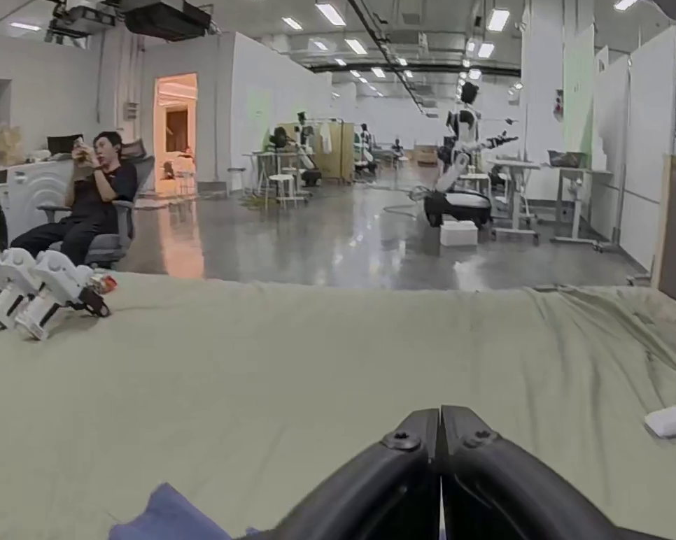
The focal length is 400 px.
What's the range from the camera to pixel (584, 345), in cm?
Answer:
About 64.4 cm.
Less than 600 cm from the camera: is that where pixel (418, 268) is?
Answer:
Yes.
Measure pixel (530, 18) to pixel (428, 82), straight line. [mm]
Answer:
2197 mm or so.
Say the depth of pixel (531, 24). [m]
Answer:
Around 4.587 m.
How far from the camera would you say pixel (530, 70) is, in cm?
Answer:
It's about 474.0 cm away.
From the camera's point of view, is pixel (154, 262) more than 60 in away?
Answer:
Yes.
